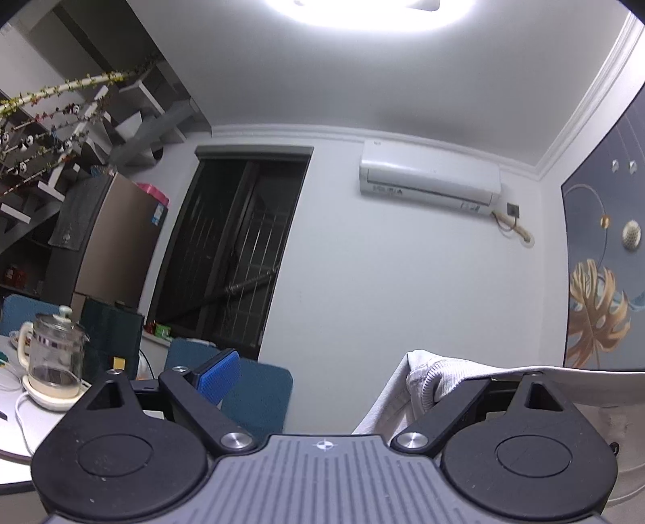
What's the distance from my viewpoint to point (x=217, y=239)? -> 189 cm
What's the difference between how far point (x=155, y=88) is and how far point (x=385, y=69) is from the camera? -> 36 cm
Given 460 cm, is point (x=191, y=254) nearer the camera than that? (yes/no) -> yes
